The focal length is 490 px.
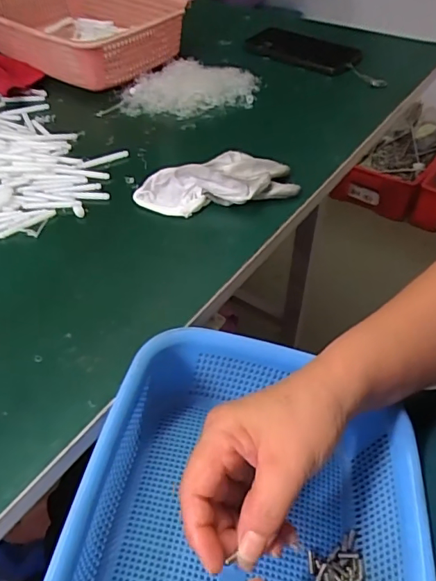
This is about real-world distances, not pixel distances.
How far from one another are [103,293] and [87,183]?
0.158 m

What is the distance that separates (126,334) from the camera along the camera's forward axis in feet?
1.228

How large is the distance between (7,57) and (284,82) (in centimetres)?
39.7

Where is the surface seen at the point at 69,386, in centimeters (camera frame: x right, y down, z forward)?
(-10.8, 7.0, 34.5)

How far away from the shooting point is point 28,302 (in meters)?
0.406

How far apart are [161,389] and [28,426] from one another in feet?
0.352

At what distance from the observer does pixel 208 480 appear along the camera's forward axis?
0.267 metres

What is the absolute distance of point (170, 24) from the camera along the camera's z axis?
65.3cm

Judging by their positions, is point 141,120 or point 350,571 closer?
point 350,571

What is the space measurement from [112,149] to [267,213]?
20.1 cm

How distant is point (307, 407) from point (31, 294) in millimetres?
259

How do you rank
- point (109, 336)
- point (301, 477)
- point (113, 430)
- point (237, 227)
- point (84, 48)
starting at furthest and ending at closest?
1. point (84, 48)
2. point (237, 227)
3. point (109, 336)
4. point (113, 430)
5. point (301, 477)

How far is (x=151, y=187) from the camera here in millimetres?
483

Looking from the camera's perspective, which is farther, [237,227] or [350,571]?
[237,227]

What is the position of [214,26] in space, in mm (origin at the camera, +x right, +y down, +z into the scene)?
(-5, -398, 753)

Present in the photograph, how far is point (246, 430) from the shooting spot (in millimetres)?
275

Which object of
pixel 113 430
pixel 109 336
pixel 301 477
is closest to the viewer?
pixel 301 477

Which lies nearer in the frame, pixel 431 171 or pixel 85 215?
pixel 85 215

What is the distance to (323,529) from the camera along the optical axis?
353 millimetres

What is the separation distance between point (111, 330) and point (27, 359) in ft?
0.217

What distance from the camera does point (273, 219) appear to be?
0.469 meters

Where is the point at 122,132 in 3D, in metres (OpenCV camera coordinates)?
(-0.112, -0.184, 0.575)

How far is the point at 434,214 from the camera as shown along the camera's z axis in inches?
58.62
